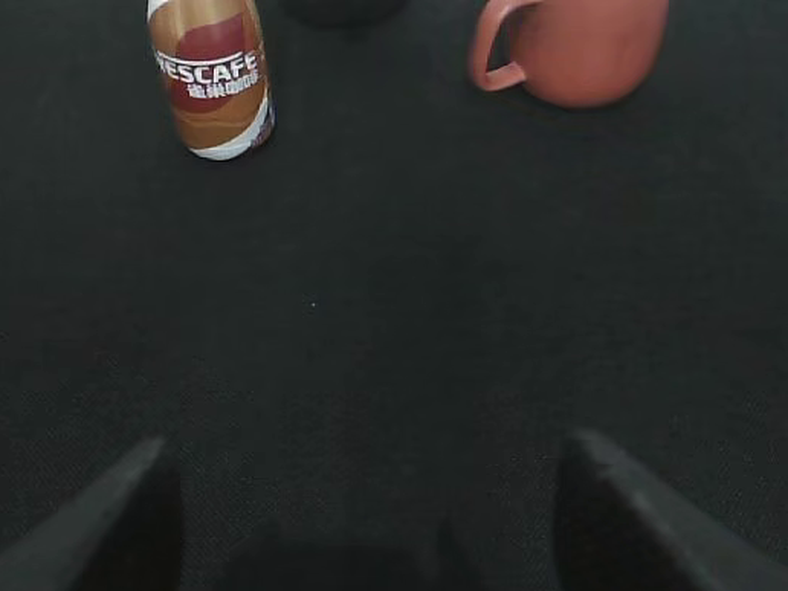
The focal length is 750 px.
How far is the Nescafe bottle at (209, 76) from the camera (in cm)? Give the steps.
Real size ≈ 3.7 cm
Endpoints: (165, 84), (266, 67)
Size in pixels = √((266 − 165)² + (84 − 67)²) = 102 px
Depth = focal length × real size ÷ size in pixels = 750 × 3.7 ÷ 102 = 27.2 cm
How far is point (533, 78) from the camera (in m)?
0.30
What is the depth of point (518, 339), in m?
0.24
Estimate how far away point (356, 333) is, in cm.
24.7
